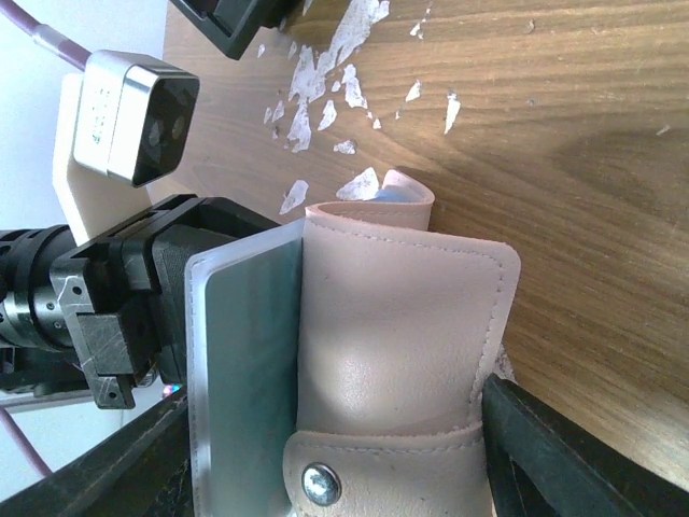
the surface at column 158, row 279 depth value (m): 0.157
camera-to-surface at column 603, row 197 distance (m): 0.114
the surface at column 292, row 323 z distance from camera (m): 0.099
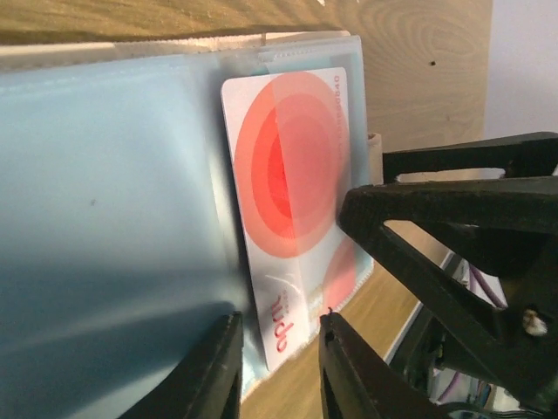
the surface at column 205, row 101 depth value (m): 0.077
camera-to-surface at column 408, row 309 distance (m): 0.256
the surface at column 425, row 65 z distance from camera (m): 0.222
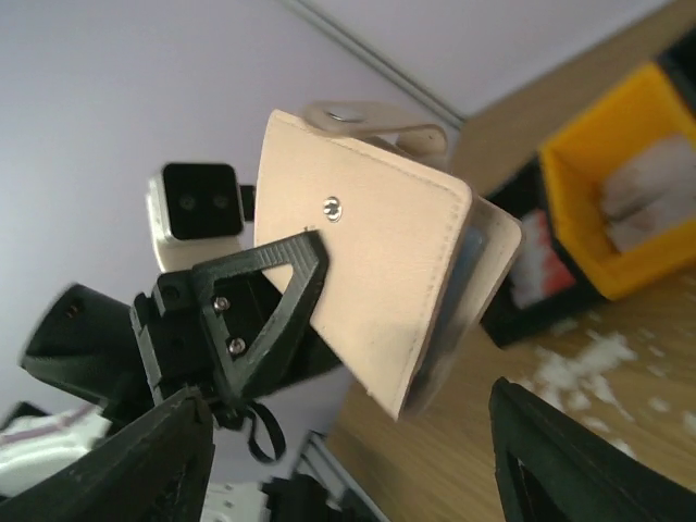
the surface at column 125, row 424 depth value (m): 0.281
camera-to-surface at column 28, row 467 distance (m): 0.363
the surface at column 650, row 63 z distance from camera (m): 0.371
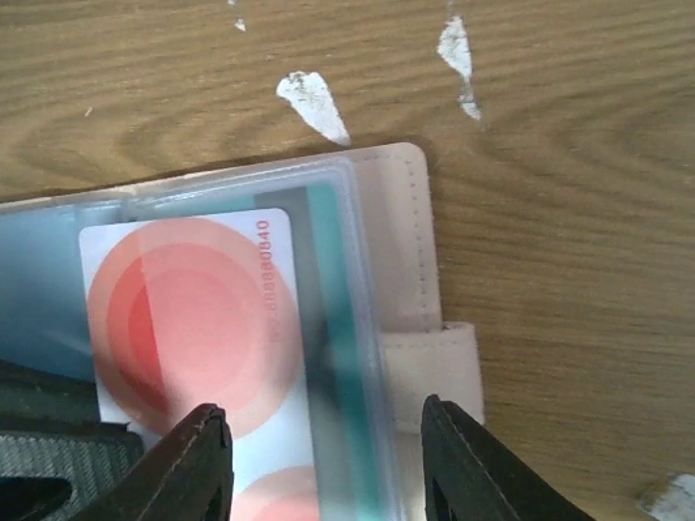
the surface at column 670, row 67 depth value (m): 0.103
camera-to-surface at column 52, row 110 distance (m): 0.139
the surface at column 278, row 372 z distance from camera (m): 0.114
